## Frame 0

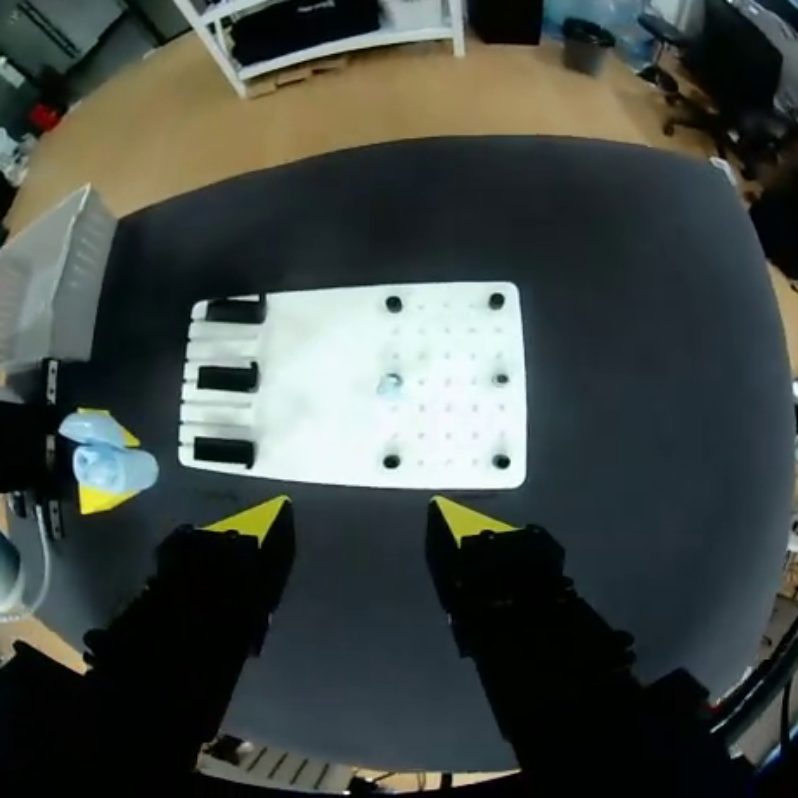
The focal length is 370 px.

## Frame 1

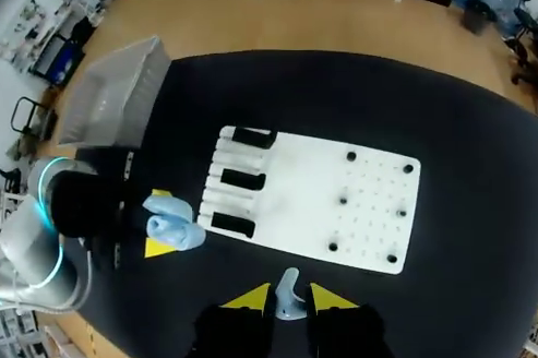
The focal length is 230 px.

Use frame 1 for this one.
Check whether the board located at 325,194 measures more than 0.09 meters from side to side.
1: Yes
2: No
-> 1
